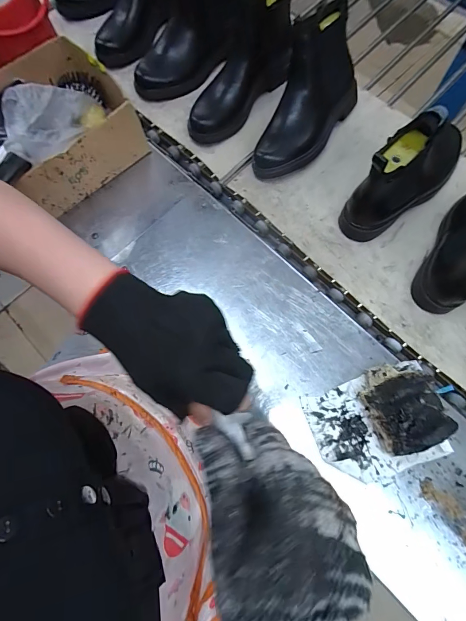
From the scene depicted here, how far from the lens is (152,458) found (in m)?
0.320

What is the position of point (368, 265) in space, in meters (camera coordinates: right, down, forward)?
(0.223, -0.073, 0.543)

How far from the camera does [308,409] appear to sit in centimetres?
46.2

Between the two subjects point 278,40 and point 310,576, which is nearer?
point 310,576

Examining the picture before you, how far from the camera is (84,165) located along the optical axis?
1.716ft

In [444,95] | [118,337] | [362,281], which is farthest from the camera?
[444,95]

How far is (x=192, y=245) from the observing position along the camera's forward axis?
54.9cm

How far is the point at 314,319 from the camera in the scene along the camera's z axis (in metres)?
0.498

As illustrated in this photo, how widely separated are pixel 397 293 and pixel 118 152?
1.664 ft

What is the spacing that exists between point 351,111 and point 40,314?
2.155 feet

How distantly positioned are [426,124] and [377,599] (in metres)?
1.269

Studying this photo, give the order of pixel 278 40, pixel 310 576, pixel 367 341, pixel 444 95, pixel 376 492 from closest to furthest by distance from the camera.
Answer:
pixel 310 576 → pixel 376 492 → pixel 367 341 → pixel 278 40 → pixel 444 95

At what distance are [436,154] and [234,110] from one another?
342 millimetres

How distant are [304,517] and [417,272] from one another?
0.473 meters

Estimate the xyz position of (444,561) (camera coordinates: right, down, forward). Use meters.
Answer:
(0.258, 0.307, 0.401)

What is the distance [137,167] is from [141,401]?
427 mm

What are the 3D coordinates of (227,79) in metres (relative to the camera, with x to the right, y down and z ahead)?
(-0.010, -0.406, 0.588)

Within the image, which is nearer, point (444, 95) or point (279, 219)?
point (279, 219)

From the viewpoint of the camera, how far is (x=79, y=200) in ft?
1.907

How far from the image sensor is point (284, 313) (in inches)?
19.80

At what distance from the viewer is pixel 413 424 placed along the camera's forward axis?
386 millimetres

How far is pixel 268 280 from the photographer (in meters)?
0.519

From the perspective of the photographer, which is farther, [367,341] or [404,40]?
[404,40]
